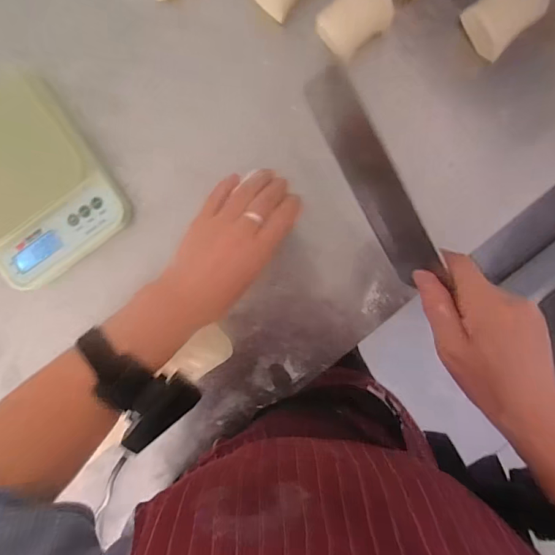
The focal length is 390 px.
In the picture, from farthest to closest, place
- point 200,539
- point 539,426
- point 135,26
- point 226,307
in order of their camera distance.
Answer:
point 135,26 > point 226,307 > point 539,426 > point 200,539

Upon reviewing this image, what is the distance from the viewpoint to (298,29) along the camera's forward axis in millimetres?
392

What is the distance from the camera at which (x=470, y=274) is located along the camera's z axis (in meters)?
0.290

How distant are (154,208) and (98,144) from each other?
8.9 cm

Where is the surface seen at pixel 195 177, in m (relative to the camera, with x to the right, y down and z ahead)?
(-0.091, -0.111, 0.418)

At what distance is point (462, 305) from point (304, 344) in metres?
0.189

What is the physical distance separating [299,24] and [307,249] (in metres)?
0.240

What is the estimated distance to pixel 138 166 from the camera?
404 mm

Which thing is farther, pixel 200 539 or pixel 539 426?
pixel 539 426

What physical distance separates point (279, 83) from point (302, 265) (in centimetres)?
20.2

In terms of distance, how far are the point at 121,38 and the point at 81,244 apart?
22.0 cm

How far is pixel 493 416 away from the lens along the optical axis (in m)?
0.284

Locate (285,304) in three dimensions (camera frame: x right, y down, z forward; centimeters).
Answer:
(0.9, 2.8, 43.7)

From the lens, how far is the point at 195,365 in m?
0.393

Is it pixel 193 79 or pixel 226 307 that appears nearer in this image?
pixel 226 307

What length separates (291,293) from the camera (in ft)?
1.433

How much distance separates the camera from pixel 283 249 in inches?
17.09

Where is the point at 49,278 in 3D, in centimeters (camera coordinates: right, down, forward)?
(-24.5, 0.0, 40.9)

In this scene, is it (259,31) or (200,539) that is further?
(259,31)

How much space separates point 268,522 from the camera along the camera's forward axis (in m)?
0.211

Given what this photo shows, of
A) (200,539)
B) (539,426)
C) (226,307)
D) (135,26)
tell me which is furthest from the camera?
(135,26)

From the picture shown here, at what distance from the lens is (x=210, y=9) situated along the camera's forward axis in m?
0.384

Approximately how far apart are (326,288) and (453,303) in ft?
0.526
